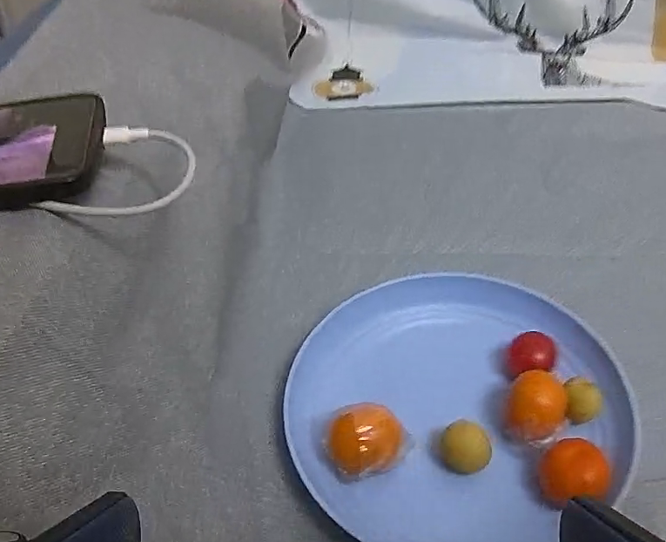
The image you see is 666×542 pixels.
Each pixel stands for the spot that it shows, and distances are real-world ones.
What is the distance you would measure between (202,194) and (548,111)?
369 mm

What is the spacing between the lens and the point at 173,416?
0.291 metres

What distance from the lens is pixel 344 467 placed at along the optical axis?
12.29 inches

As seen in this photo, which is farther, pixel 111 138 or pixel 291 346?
pixel 291 346

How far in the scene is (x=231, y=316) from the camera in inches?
14.87

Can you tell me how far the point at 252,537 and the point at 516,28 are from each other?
0.591 meters

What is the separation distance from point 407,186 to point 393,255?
0.082 meters

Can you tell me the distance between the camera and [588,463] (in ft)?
0.975

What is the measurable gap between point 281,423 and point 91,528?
231mm

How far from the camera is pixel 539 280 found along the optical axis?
1.432ft

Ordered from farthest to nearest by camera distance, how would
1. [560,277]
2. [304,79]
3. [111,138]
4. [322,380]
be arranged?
[304,79] > [560,277] > [322,380] > [111,138]

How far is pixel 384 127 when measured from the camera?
0.574 metres

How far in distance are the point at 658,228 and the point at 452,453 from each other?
0.909 feet

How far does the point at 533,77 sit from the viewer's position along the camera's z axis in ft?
2.076

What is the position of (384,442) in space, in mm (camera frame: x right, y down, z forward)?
(25, 84, 313)

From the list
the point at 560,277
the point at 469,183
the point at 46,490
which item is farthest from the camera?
the point at 469,183

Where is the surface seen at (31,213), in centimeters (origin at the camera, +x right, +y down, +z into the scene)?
(-13.3, -2.8, 26.5)

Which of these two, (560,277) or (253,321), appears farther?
(560,277)

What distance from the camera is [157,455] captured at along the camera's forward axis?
267 millimetres

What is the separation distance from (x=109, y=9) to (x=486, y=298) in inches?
12.09

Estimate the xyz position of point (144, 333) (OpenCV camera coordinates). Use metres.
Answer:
(-0.089, 0.028, 0.298)

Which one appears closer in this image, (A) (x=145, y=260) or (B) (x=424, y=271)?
(A) (x=145, y=260)

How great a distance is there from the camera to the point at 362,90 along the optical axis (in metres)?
0.624
